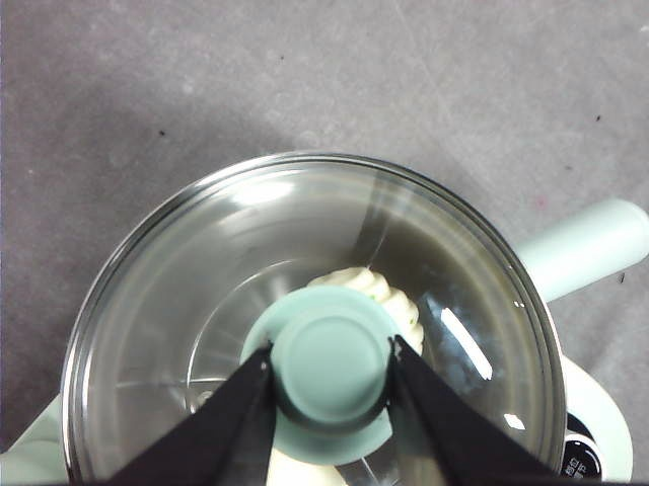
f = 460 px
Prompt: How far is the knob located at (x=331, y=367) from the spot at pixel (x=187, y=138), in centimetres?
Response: 25.8 cm

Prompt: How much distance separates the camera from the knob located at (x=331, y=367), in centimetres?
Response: 10.5 cm

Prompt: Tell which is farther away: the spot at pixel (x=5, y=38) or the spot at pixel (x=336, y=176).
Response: The spot at pixel (x=5, y=38)

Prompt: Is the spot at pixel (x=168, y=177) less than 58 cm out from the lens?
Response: Yes

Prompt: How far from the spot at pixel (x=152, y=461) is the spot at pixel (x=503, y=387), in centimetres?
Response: 12.8 cm

